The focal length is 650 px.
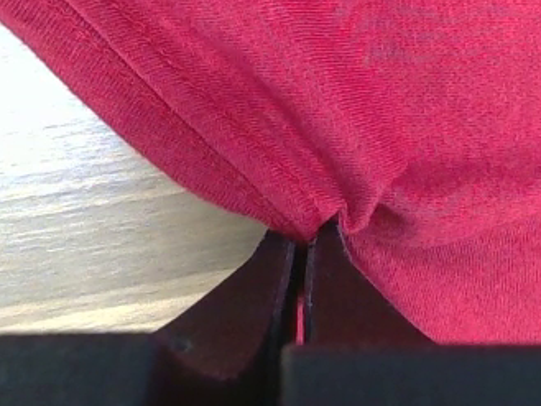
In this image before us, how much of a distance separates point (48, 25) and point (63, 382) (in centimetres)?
10.0

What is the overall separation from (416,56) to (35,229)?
0.092m

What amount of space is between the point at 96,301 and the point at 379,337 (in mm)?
100

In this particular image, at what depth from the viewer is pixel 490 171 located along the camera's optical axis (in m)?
0.146

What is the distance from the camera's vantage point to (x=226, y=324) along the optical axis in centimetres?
8.4

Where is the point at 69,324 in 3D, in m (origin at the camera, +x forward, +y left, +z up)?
(0.165, 0.048, -0.029)

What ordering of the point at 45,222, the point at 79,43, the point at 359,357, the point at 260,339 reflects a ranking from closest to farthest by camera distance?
the point at 359,357 → the point at 260,339 → the point at 79,43 → the point at 45,222

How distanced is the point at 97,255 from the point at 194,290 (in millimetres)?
24

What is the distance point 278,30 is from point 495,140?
56 millimetres

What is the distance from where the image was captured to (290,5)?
123 millimetres

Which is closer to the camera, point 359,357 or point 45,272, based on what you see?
point 359,357

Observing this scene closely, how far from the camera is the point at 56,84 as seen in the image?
133 millimetres

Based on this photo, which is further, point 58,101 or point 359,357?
point 58,101

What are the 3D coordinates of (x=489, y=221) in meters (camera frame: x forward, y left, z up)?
(0.151, -0.052, -0.004)

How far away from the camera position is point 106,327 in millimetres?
166

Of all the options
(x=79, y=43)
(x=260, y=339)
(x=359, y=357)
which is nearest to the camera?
(x=359, y=357)

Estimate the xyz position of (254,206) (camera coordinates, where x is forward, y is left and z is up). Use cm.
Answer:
(14.0, 0.3, 0.0)

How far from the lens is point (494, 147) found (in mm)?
143

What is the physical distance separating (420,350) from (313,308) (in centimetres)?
5.7

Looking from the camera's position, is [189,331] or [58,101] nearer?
[189,331]

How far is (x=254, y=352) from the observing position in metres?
0.073

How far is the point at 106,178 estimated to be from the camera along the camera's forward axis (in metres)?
0.144

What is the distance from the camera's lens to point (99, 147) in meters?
0.140
